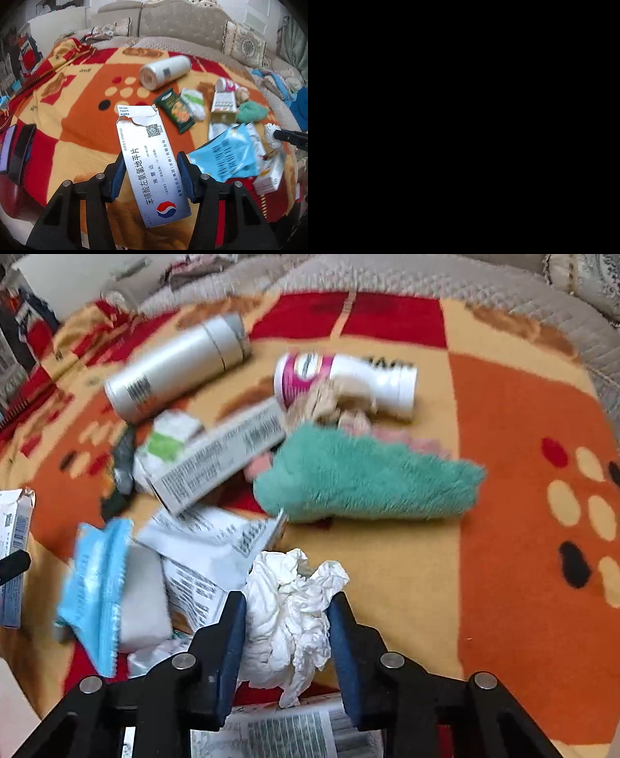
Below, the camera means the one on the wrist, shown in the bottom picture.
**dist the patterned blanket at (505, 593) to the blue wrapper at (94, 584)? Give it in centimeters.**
It comes to 22.8 centimeters.

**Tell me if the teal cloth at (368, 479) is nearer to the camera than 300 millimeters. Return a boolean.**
true

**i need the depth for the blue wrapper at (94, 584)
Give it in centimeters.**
13.4 centimeters.

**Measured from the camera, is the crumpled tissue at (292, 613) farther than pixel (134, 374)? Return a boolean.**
false

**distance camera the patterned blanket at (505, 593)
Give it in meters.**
0.150 meters or so.

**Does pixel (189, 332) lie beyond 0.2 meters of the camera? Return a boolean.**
true

